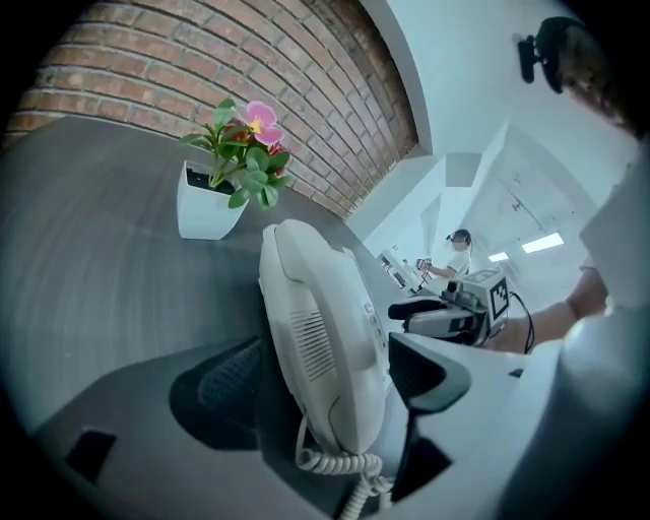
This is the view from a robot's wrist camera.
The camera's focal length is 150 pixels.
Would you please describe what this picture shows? A gripper is at a white corded telephone on a grey table, with a potted flowering plant and a brick wall behind it and people wearing headgear to the right.
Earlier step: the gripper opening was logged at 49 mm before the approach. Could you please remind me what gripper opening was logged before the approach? 49 mm
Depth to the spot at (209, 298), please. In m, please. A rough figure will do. 0.12 meters
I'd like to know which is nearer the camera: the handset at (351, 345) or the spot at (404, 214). The handset at (351, 345)
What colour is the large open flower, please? Pink with a yellow centre
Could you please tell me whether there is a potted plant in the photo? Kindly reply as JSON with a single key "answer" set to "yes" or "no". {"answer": "yes"}
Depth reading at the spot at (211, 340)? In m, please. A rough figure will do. 0.10 meters
